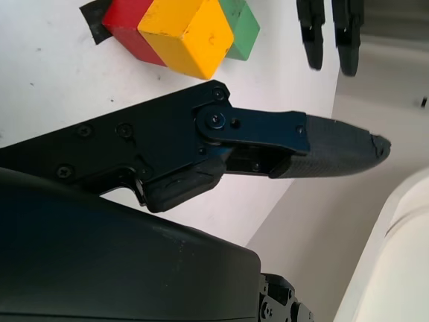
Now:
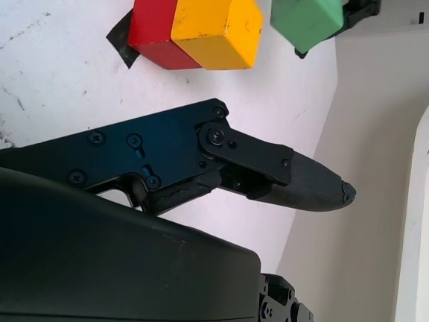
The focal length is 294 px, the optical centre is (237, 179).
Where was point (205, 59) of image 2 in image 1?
[167, 58]
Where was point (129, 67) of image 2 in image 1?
[96, 43]
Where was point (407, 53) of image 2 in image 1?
[399, 128]
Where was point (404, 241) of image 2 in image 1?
[341, 301]
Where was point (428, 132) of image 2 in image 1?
[395, 205]
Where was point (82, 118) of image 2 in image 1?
[27, 73]
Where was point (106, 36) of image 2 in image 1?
[80, 8]
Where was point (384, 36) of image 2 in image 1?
[384, 107]
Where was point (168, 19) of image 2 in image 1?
[142, 10]
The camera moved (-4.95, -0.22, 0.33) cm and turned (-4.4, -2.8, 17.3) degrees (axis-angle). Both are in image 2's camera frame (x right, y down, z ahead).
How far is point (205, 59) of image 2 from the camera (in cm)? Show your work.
Match in image 1: (167, 58)
Lens distortion: small
Without the rotation = (167, 58) rotated by (4.4, 2.8, -17.3) degrees = (143, 58)
Parallax in x = 143 − 205 = -62 px
Pixels from centre = 143 − 237 = -94 px
Depth = (focal length × move right − pixels from centre × move ahead) / parallax = (294 × (-4.95) − (-94) × 0.33) / (-62) = (-1455.3 − (-31.02)) / (-62) = -1424.28 / (-62) = 23.0 cm
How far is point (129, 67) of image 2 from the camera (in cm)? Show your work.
Match in image 1: (96, 43)
Lens distortion: small
Without the rotation = (96, 43) rotated by (4.4, 2.8, -17.3) degrees = (71, 66)
Parallax in x = 71 − 129 = -58 px
Pixels from centre = 71 − 237 = -166 px
Depth = (focal length × move right − pixels from centre × move ahead) / parallax = (294 × (-4.95) − (-166) × 0.33) / (-58) = (-1455.3 − (-54.78)) / (-58) = -1400.52 / (-58) = 24.1 cm
